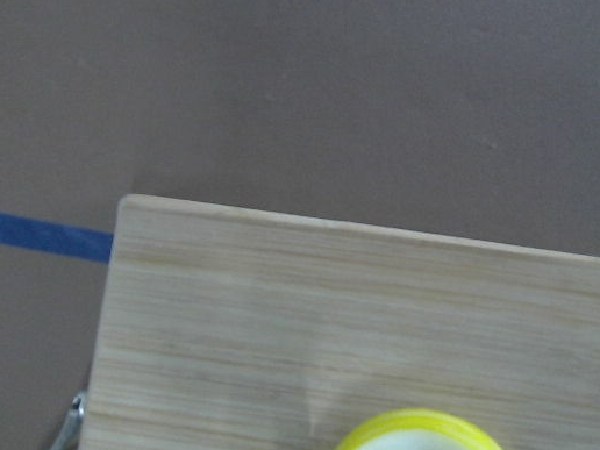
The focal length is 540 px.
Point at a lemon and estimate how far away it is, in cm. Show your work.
Position in the image: (419, 442)
Opposite edges: (342, 440), (494, 440)
Size in the image = 494 - 342 = 152 px
Actual size: about 4.3 cm
Depth = focal length * actual size / size in the image = 540 * 4.3 / 152 = 15.3 cm
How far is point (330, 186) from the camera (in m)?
0.18
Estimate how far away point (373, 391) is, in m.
0.16
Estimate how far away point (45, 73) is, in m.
0.18
